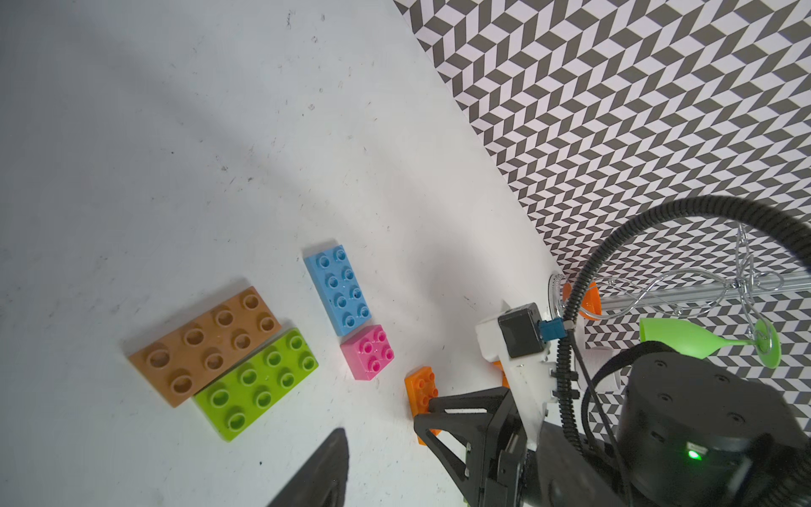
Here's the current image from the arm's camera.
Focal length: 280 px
Question: If a marble started at the lime green brick at (251, 388) and rolled straight toward the left edge of the photo, would it cross the photo's centre line?
(A) no
(B) yes
Answer: A

Question: Were the pink square moved across to the gripper's other side, would it appear right of the gripper in the image?
(A) yes
(B) no
Answer: A

